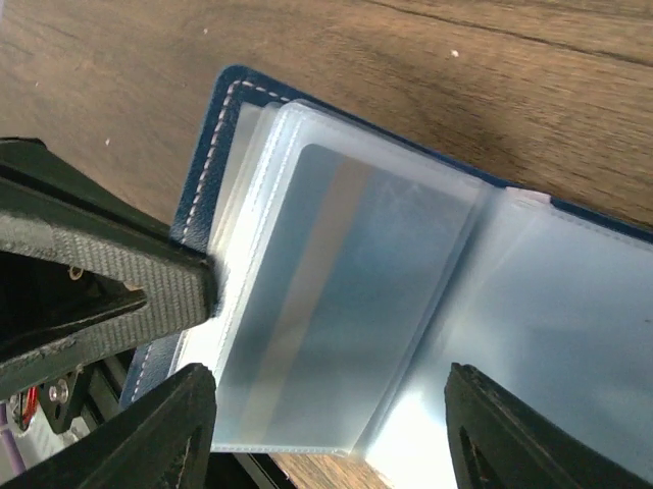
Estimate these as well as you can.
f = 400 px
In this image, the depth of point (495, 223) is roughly 0.11 m.
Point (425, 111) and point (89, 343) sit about 0.12 m from each other.
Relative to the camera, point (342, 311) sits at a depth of 0.10 m.
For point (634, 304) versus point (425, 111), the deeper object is point (425, 111).
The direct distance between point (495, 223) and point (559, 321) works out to 0.03 m.
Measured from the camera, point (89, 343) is 0.10 m away.
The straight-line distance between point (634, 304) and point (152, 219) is 0.12 m.
